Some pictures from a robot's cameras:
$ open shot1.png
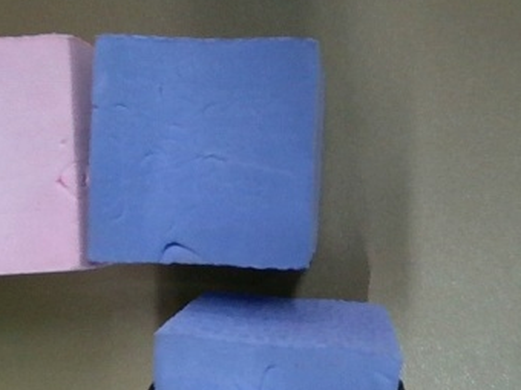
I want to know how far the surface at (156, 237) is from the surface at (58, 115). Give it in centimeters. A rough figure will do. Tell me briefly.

Estimated: 4 cm.

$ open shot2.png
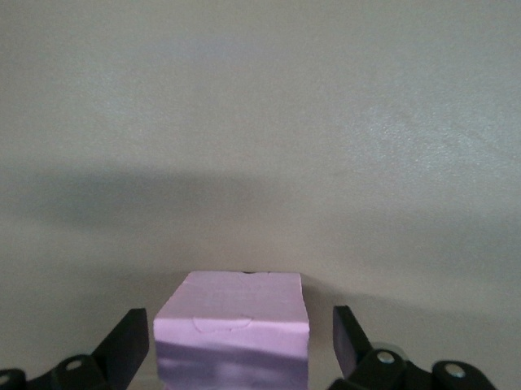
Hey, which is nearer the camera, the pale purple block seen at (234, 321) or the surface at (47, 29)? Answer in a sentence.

The pale purple block seen at (234, 321) sits closer.

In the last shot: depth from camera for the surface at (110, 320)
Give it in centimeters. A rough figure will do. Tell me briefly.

Somewhere near 19 cm.

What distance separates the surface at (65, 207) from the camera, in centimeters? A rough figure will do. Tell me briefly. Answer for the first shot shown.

Close to 16 cm.

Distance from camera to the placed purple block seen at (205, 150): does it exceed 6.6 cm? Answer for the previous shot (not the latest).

Yep

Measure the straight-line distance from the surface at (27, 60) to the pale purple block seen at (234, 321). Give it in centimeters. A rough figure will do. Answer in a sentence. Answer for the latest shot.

I'd say 18 cm.

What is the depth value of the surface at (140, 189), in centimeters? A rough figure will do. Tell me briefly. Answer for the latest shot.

18 cm.

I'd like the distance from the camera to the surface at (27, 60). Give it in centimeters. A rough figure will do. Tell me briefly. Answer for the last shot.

Roughly 18 cm from the viewpoint.

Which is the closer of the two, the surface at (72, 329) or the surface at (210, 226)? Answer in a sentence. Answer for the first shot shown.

That would be the surface at (210, 226).

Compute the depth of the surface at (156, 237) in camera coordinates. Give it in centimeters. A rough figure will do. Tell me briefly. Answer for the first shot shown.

Maybe 16 cm.

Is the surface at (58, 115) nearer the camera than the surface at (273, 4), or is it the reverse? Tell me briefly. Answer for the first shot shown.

The surface at (58, 115), I think.

